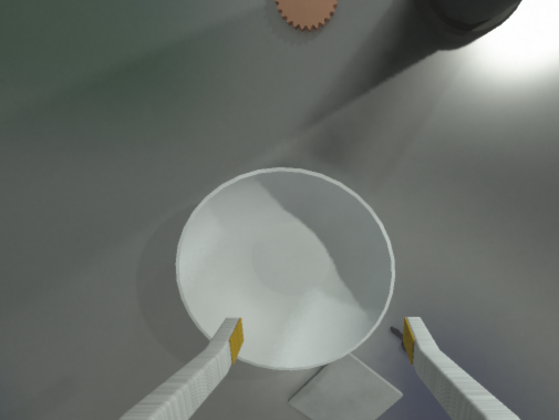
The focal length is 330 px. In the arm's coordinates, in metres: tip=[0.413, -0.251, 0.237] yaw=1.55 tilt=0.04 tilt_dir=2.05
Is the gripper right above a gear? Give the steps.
Gear: at (303, 6)
Where the gripper would land: (321, 243)
Offset right in the image ≈ -0.010 m
Offset up in the image ≈ 0.204 m
Image right, in the arm's axes = (cos(yaw), sin(yaw)) = (cos(1.55), sin(1.55)) = (0.021, 1.000)
Image up, in the arm's axes = (-sin(yaw), cos(yaw)) = (-1.000, 0.021)
Move = offset right * image right + offset up * image up = -0.010 * (0.021, 1.000) + 0.204 * (-1.000, 0.021) = (-0.204, -0.006) m
New position = tip + move = (0.413, -0.251) + (-0.204, -0.006) = (0.209, -0.257) m
Length of the move = sqrt((-0.204)^2 + (-0.006)^2) = 0.204 m
Lined up (within 0.02 m)? 0.204 >= 0.02, so no
